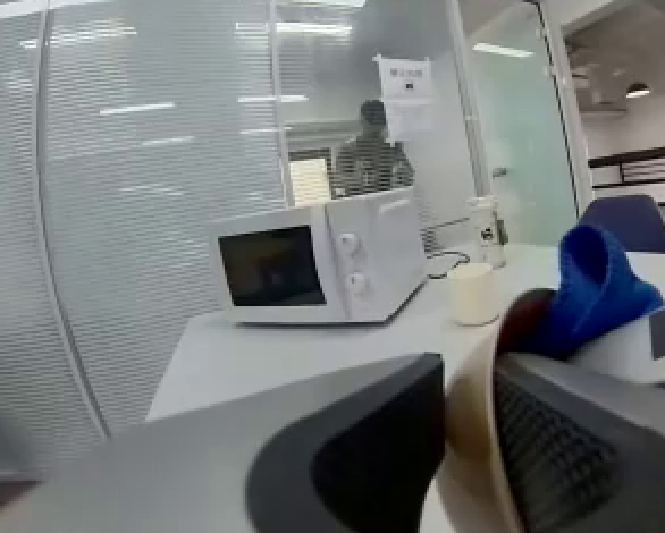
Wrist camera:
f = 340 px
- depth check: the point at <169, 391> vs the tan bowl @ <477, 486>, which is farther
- the point at <169, 391>
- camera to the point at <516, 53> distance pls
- approximately 1.89 meters
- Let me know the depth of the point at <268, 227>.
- approximately 0.74 meters
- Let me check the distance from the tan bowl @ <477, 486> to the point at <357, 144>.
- approximately 1.68 meters
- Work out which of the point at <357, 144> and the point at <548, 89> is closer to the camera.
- the point at <357, 144>
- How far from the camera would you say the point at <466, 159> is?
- approximately 1.81 meters
